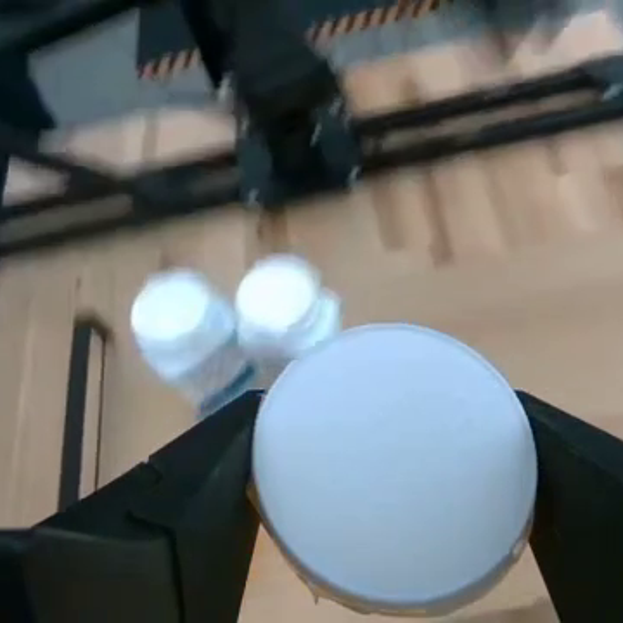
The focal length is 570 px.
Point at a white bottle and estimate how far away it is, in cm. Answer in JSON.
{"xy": [182, 317], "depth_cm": 27.2}
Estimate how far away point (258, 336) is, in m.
0.28
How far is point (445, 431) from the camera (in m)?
0.09
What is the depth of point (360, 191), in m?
0.59
